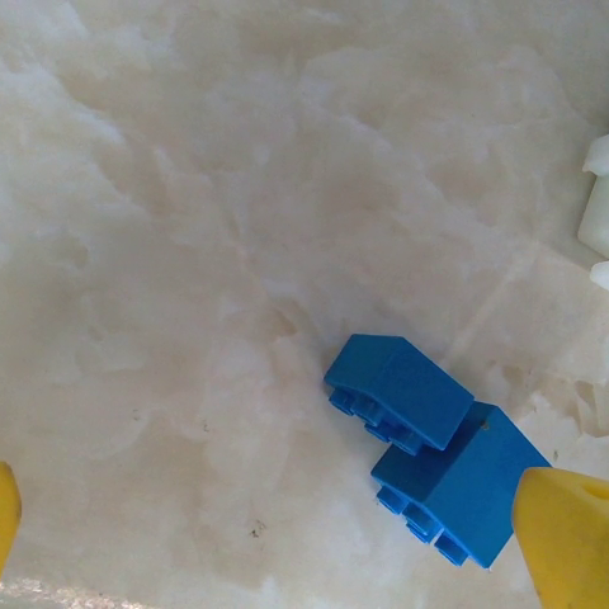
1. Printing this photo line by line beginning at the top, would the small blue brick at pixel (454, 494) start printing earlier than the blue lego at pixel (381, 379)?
no
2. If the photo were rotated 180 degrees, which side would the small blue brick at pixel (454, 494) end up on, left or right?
left
